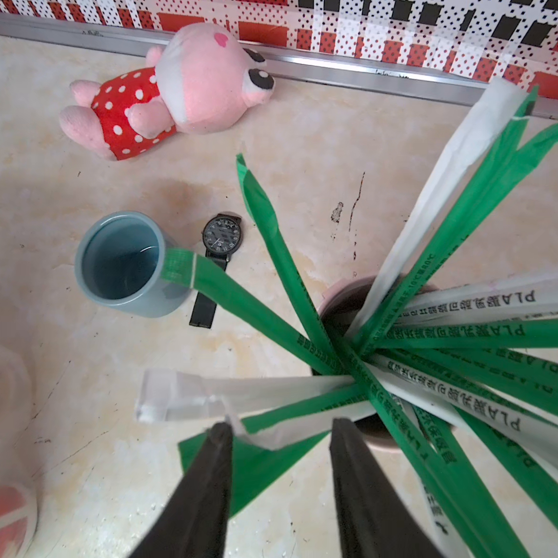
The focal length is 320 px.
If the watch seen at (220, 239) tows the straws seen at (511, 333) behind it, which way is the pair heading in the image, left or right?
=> Left.
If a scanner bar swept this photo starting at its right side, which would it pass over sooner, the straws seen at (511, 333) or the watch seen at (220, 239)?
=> The straws.
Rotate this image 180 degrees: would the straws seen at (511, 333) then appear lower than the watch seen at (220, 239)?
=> No.
